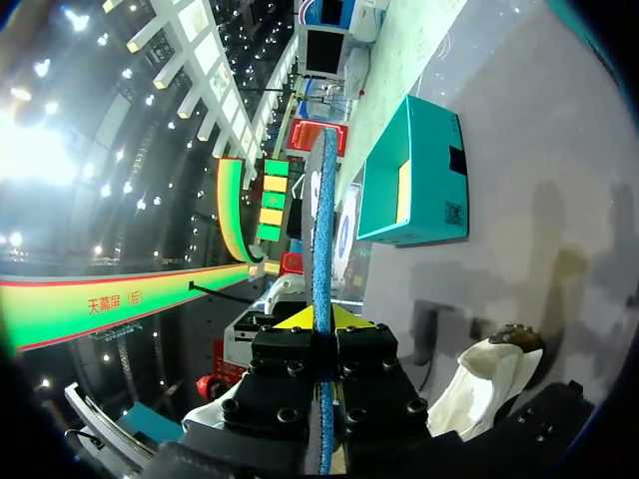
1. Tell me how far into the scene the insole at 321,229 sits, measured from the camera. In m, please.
That's 0.092 m.
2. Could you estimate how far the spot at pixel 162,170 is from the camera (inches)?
180.0 in.
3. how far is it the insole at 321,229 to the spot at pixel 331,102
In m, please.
That's roughly 8.324 m.
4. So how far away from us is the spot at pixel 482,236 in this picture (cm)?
The camera is 29.9 cm from the spot at pixel 482,236.
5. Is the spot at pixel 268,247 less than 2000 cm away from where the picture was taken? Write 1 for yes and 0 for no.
1
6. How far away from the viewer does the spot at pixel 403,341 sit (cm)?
49.2 cm from the camera.
